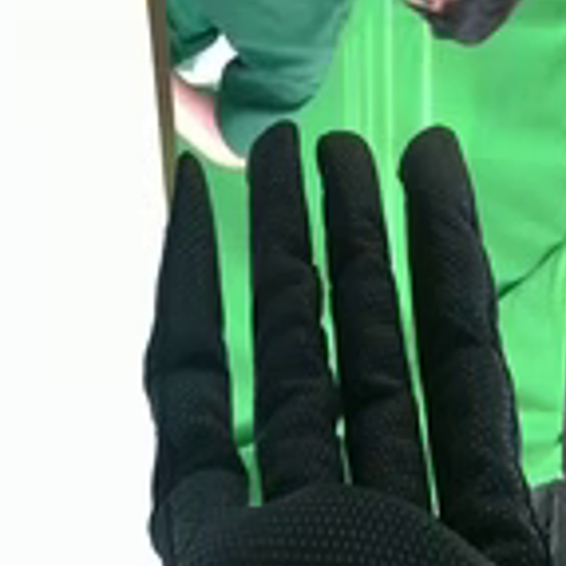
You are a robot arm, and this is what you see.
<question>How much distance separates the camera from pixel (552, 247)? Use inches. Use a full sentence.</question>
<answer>The camera sees pixel (552, 247) at a depth of 50.5 in.</answer>
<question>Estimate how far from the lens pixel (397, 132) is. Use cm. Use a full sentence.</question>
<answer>Pixel (397, 132) has a depth from the camera of 130.3 cm.</answer>
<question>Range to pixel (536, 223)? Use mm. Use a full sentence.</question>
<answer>Pixel (536, 223) has a depth from the camera of 1282 mm.</answer>
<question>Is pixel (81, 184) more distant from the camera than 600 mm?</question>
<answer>nope</answer>
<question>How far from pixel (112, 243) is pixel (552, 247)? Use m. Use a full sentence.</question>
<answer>The direct distance between pixel (552, 247) and pixel (112, 243) works out to 1.338 m.</answer>
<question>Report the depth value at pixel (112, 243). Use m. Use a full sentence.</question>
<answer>The range from the camera to pixel (112, 243) is 0.336 m.</answer>
